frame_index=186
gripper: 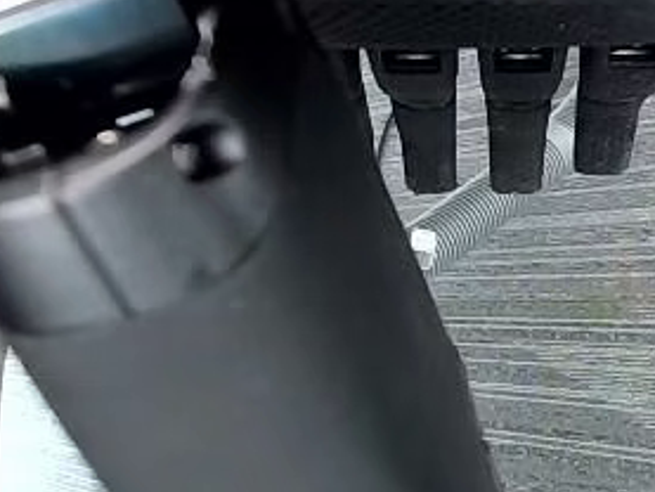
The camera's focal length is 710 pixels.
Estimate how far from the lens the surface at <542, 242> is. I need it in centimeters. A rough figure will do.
71
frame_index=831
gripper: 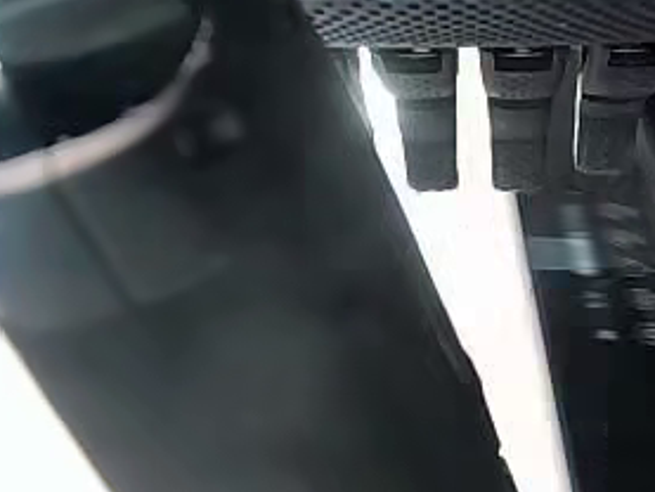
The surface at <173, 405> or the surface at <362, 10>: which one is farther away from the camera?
surface at <362, 10>
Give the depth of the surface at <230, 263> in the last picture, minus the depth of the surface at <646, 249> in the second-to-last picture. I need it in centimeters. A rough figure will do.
-58
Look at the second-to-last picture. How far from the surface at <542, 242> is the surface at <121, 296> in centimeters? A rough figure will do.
70
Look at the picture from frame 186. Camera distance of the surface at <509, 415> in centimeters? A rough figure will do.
73
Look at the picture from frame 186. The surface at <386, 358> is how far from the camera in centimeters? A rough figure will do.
6
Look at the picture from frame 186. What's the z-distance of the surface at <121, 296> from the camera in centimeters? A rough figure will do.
5
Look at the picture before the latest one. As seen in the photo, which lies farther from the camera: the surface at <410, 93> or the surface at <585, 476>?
surface at <585, 476>
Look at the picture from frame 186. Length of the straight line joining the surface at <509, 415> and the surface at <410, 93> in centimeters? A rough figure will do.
66
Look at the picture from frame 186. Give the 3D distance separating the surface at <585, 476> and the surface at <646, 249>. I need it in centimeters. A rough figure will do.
23
